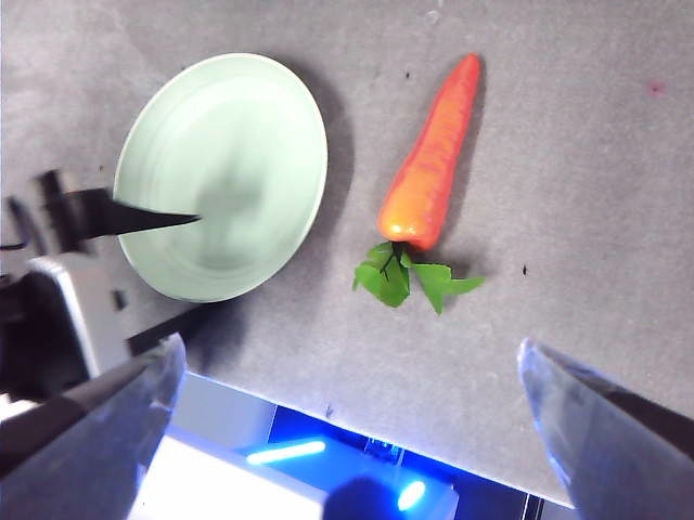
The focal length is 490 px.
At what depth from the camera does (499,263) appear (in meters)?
0.312

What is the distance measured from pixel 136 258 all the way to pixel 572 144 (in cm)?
33.1

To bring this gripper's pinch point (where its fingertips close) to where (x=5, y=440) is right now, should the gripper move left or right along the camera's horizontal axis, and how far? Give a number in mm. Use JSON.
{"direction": "left", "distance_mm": 45}

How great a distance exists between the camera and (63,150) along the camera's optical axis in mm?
487

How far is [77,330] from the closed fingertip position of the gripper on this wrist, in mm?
178

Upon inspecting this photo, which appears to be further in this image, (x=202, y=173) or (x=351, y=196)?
(x=202, y=173)

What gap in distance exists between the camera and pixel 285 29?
40.6 cm

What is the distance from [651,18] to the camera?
11.83 inches

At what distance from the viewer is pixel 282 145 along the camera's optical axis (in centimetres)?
38.5

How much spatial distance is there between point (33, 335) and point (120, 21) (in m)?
0.366

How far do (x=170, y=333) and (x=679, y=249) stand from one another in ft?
1.097

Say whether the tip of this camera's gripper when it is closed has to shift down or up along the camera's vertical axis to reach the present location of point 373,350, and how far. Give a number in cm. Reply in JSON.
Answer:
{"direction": "down", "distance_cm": 3.7}

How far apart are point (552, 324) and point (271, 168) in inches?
9.22

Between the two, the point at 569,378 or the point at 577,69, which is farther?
the point at 577,69

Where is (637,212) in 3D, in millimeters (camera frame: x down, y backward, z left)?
(-27, -287, -164)

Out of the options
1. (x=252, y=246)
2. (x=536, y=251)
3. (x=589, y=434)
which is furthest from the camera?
(x=252, y=246)

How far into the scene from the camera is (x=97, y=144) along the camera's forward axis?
1.543ft

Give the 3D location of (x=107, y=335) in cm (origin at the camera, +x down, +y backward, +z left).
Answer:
(4.0, -25.6, 12.9)

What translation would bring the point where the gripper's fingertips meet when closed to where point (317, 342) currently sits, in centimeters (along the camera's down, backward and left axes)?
(3.5, -21.8, 2.8)

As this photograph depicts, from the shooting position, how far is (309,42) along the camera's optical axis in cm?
39.5

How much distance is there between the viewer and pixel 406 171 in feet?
1.010

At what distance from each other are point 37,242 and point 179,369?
23.7 centimetres

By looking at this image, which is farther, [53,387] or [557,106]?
[557,106]

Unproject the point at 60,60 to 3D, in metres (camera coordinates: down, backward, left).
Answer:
(-0.208, -0.513, 0.309)

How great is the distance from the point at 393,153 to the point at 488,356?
15.6cm

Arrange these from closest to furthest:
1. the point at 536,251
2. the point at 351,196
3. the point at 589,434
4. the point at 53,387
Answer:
the point at 589,434 → the point at 53,387 → the point at 536,251 → the point at 351,196

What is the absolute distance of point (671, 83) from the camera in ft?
0.953
